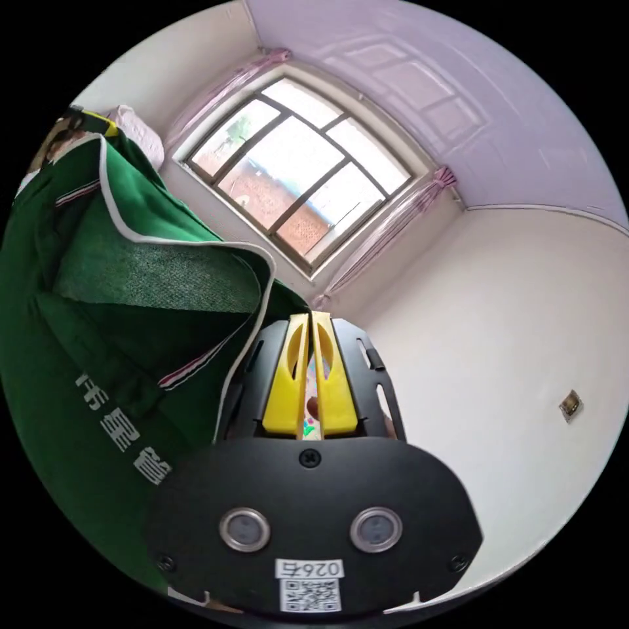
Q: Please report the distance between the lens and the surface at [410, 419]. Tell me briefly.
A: Close to 85 cm.
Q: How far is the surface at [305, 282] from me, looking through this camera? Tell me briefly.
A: About 192 cm from the camera.
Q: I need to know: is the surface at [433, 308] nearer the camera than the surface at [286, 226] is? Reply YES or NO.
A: YES
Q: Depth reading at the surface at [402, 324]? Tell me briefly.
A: I'd say 143 cm.
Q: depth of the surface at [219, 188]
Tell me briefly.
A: 159 cm.
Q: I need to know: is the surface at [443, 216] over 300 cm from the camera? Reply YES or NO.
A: NO
